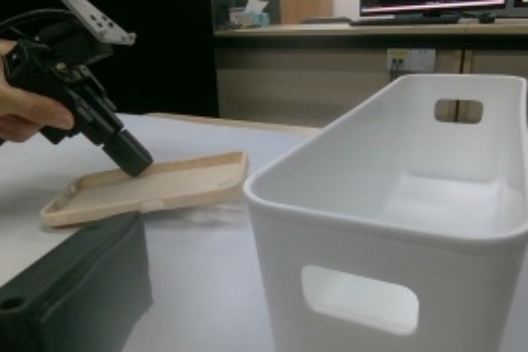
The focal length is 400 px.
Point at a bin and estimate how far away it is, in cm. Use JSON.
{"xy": [414, 245], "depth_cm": 11.7}
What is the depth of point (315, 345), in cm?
15.9
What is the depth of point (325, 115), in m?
1.708
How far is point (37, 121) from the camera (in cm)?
32.7
